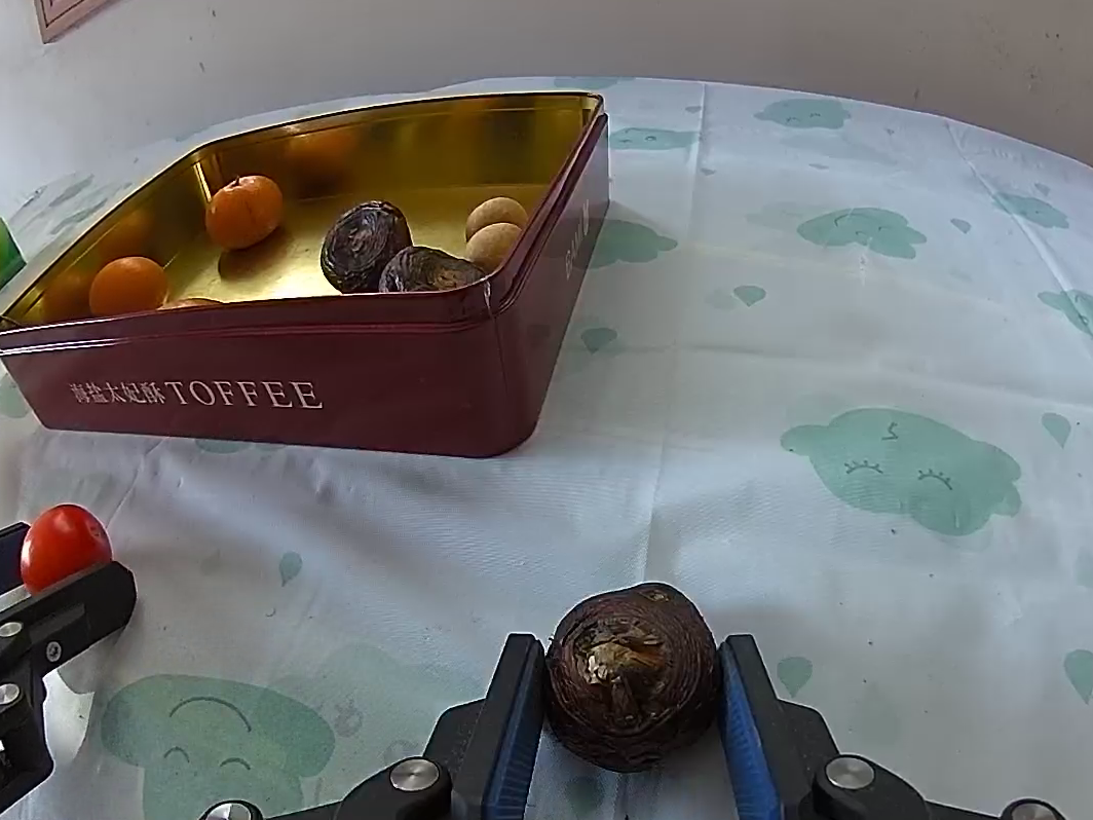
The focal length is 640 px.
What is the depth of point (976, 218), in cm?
27.5
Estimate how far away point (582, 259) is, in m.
0.217
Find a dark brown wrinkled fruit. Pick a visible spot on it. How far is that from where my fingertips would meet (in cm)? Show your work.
Where the fingertips would meet: at (633, 669), depth: about 12.9 cm
Dark brown wrinkled fruit: at (634, 684), depth: about 10.5 cm
Forward = object depth - fingertip depth = 10.5 - 12.9 = -2.4 cm
Right of the fingertips: about 0.0 cm
Down from the fingertips: about -0.4 cm
Distance = sqrt(forward^2 + right^2 + down^2) = sqrt((-2.4)^2 + 0.0^2 + (-0.4)^2) = 2.4 cm
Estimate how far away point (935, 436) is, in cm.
17.1
